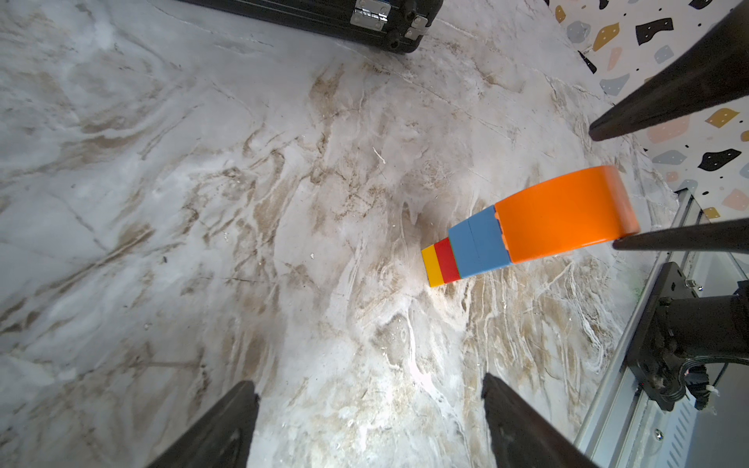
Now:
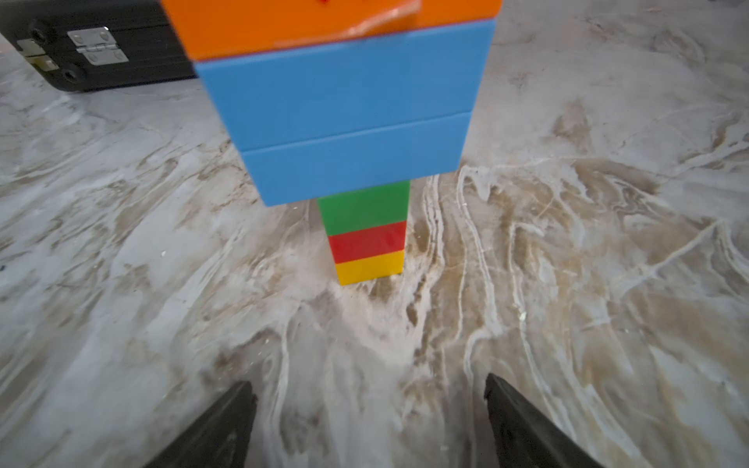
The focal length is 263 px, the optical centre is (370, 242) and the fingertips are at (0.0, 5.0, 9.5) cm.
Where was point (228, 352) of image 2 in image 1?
[381, 328]
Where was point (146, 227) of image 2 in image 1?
[286, 229]
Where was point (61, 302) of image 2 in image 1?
[248, 294]
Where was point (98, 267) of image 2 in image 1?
[263, 264]
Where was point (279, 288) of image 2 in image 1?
[398, 287]
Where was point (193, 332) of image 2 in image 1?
[356, 316]
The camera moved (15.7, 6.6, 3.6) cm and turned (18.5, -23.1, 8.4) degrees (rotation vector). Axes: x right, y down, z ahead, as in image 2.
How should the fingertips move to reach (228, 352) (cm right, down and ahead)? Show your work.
In image 1: (381, 328)
Lens distortion: small
With the camera's turn undone = (381, 328) rotated by (-18.5, 23.1, -8.4) degrees = (536, 446)
Disparity in x = 536 - 228 = 308 px
Pixels from centre = 536 - 370 = 166 px
Depth = (focal length * move right - pixels from centre * move ahead) / disparity = (263 * 15.7 - 166 * 3.6) / 308 = (4129.1 - 597.6) / 308 = 3531.5 / 308 = 11.5 cm
Right of the camera ~ -6.2 cm
Down from the camera ~ 4.5 cm
Offset = (right, down, depth) - fingertips = (-6.2, 4.5, 11.5) - (0.0, 5.0, 9.5) = (-6.2, -0.5, 2.0) cm
Between the fingers? no
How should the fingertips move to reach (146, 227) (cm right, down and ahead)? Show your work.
In image 1: (286, 229)
Lens distortion: small
With the camera's turn undone = (286, 229) rotated by (-18.5, 23.1, -8.4) degrees = (400, 320)
Disparity in x = 400 - 146 = 254 px
Pixels from centre = 400 - 370 = 30 px
Depth = (focal length * move right - pixels from centre * move ahead) / disparity = (263 * 15.7 - 30 * 3.6) / 254 = (4129.1 - 108) / 254 = 4021.1 / 254 = 15.8 cm
Right of the camera = (x - centre x) * depth / focal length = (146 - 370) * 15.8 / 263 = -13.5 cm
Down from the camera = (y - centre y) * depth / focal length = (227 - 242) * 15.8 / 263 = -0.9 cm
Offset = (right, down, depth) - fingertips = (-13.5, -0.9, 15.8) - (0.0, 5.0, 9.5) = (-13.5, -5.9, 6.3) cm
Between the fingers? no
